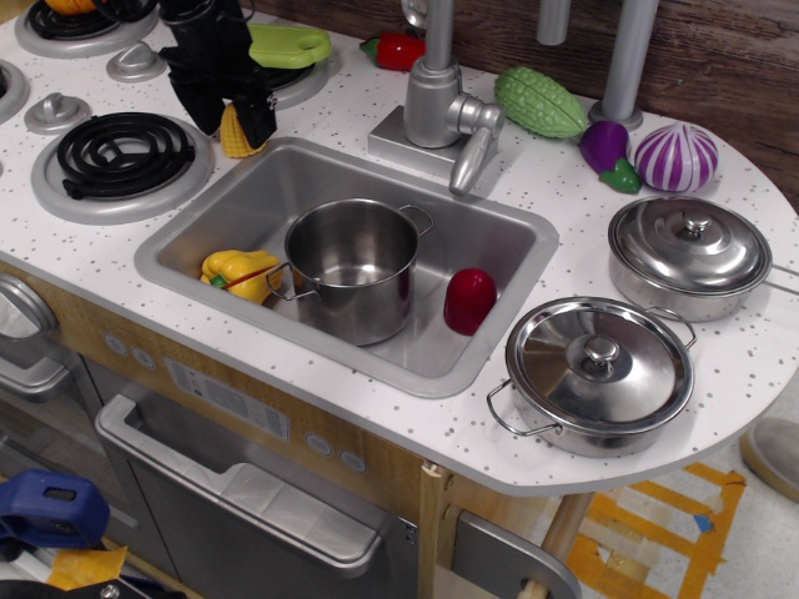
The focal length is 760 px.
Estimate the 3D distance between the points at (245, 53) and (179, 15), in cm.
5.6
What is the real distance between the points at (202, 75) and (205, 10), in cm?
5.0
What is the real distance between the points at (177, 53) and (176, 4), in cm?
6.7
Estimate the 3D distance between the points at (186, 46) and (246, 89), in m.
0.049
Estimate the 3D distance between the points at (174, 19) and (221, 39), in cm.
3.7
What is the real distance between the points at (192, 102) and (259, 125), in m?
0.056
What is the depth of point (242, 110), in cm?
55.4
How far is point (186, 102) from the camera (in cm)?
58.7
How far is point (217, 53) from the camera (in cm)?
53.8
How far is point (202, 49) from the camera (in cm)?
52.8
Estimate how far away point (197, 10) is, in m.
0.511
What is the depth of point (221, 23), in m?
0.532
